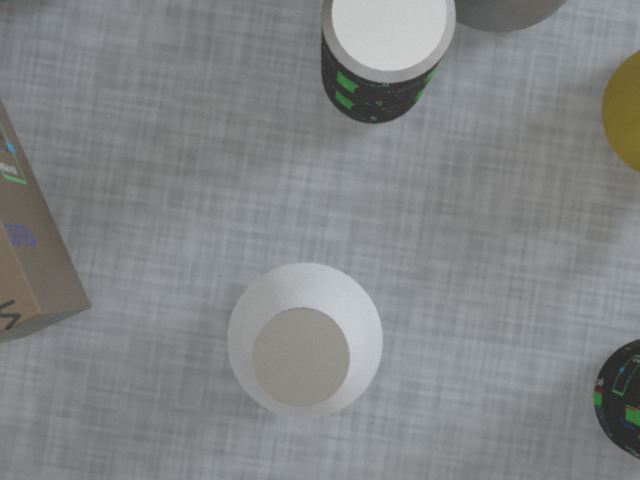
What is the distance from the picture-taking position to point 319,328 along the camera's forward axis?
354 mm

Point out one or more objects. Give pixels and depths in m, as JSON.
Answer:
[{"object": "can", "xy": [382, 53], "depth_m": 0.454}]

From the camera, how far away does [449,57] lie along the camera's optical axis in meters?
0.589

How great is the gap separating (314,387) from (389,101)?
0.626 feet

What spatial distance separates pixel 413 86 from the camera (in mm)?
485

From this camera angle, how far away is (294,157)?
0.587m

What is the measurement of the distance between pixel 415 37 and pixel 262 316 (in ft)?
0.419

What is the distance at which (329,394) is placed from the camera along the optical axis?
13.92 inches

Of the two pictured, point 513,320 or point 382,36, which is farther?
point 513,320

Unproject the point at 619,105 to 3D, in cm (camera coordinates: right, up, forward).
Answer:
(14.3, 6.4, 55.3)

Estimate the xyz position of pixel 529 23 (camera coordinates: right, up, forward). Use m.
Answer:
(0.104, 0.108, 0.577)

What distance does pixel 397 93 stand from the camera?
1.602 feet

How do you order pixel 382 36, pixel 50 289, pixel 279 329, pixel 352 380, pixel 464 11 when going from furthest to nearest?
pixel 464 11 > pixel 50 289 > pixel 382 36 > pixel 352 380 > pixel 279 329

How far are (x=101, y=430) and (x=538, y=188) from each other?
252 millimetres

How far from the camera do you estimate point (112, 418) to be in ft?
1.914

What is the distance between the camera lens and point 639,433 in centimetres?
49.8

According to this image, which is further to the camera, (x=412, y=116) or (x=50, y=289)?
(x=412, y=116)

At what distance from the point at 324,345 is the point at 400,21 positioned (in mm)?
158
